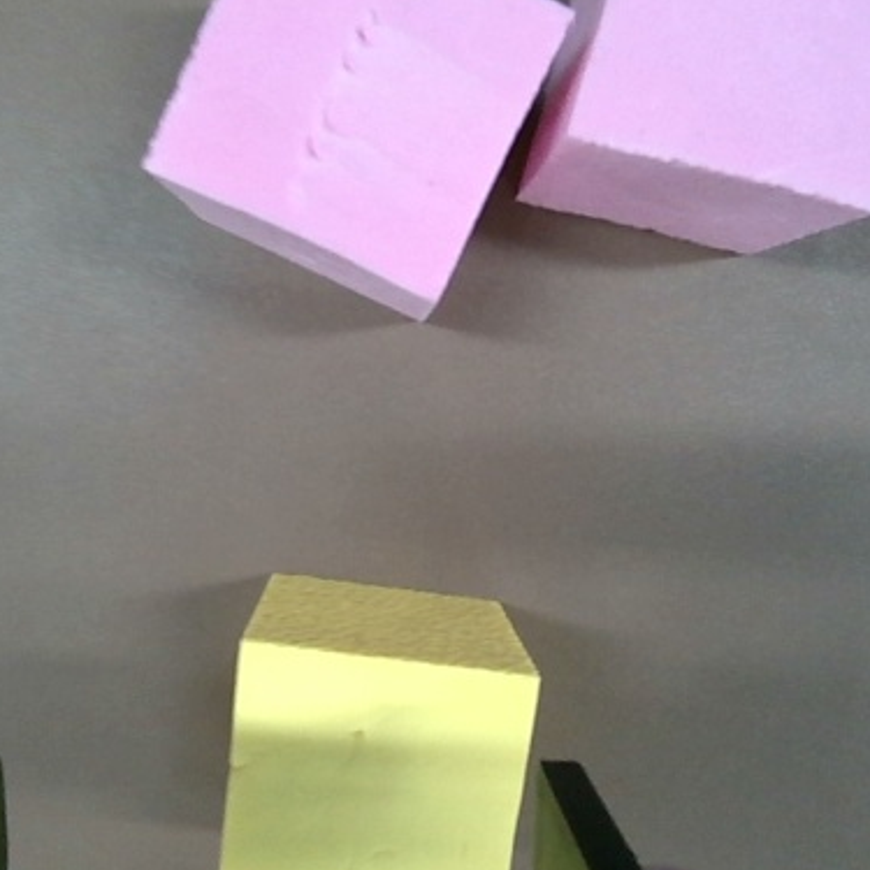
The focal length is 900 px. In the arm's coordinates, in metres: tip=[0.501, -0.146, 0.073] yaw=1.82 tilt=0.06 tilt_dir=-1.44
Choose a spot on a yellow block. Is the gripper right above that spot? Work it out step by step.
Yellow block: pixel (381, 699)
Spot straight below the gripper: (280, 767)
Gap right in the picture ~ 0.020 m
Gap up in the picture ~ 0.014 m
Picture right, in the arm's axes = (cos(yaw), sin(yaw)) = (cos(1.82), sin(1.82)) = (-0.247, 0.969)
Picture up, in the arm's axes = (-sin(yaw), cos(yaw)) = (-0.969, -0.247)
Move = gap right * picture right + gap up * picture up = 0.020 * (-0.247, 0.969) + 0.014 * (-0.969, -0.247) = (-0.019, 0.016) m
Target = tip + move = (0.501, -0.146) + (-0.019, 0.016) = (0.482, -0.130) m
Distance to move = sqrt((-0.019)**2 + 0.016**2) = 0.025 m
Lined up (within 0.02 m)? 0.025 >= 0.02, so no
